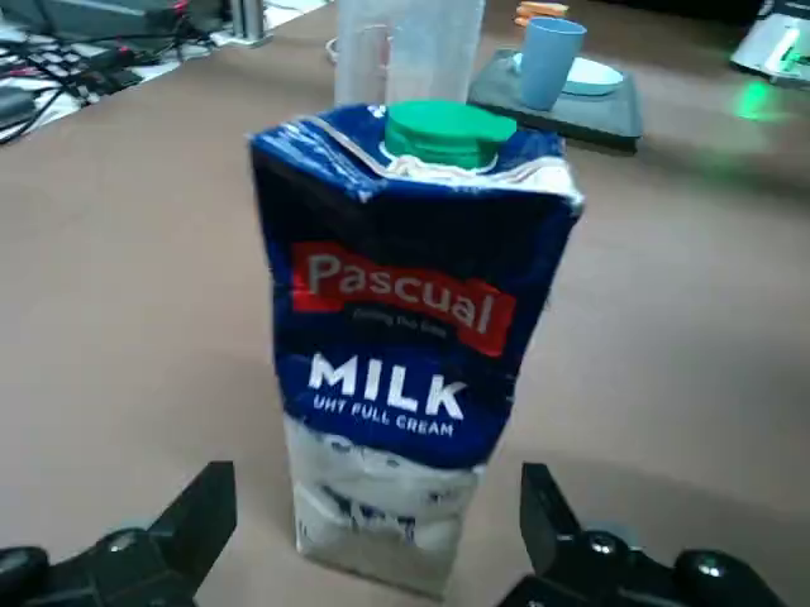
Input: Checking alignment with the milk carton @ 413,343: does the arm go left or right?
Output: That's right.
